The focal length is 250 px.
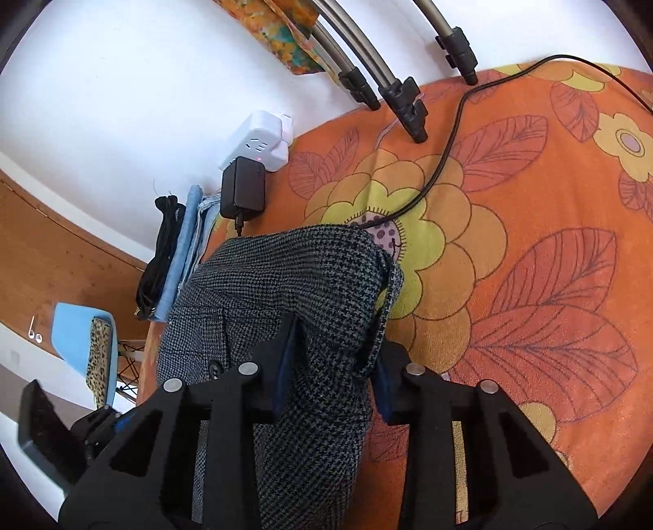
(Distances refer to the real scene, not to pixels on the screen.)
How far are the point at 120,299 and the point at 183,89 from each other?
5.037ft

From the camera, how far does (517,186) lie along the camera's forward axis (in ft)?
0.35

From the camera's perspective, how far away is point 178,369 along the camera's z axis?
16.3 cm

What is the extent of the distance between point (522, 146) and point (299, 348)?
0.18 meters

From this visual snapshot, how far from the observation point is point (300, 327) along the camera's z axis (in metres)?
0.11

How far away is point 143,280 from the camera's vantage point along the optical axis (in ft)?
0.99

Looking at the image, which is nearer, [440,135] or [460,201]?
[460,201]

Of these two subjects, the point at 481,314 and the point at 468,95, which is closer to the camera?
the point at 481,314

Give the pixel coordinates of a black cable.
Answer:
(448, 150)

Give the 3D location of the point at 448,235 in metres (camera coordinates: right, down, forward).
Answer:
(0.067, -0.013, 0.128)

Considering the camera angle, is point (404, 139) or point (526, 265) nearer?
point (526, 265)

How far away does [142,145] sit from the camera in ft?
1.17

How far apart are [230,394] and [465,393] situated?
0.253 feet

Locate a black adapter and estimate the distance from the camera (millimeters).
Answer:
(245,188), 265 millimeters

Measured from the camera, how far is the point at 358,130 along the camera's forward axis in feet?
0.76

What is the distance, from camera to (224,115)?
0.29 metres

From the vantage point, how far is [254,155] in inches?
10.64

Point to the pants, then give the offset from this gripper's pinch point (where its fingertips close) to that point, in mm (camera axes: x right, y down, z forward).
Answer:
(286,285), offset (-22, -22, 1)

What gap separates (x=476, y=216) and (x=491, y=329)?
0.204 feet

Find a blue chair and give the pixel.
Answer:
(82, 351)

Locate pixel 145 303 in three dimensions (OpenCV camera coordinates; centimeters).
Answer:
(-26.8, 6.5, 29.8)
